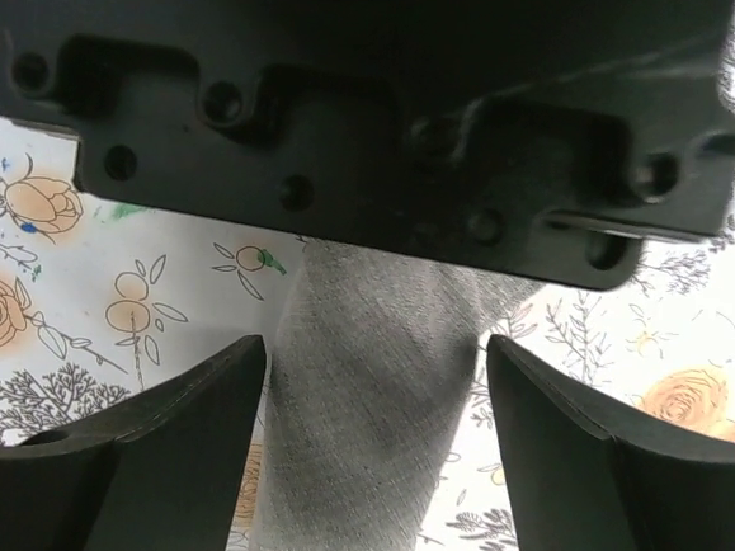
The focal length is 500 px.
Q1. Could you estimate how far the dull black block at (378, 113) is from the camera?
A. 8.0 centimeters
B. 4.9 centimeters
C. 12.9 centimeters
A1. B

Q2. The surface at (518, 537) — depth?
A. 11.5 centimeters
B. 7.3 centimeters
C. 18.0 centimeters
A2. A

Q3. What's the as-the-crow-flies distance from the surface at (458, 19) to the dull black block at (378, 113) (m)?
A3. 0.011 meters

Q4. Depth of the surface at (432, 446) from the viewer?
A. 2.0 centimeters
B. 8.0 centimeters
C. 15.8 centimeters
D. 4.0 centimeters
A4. C

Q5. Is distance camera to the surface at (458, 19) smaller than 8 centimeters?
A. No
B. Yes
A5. B

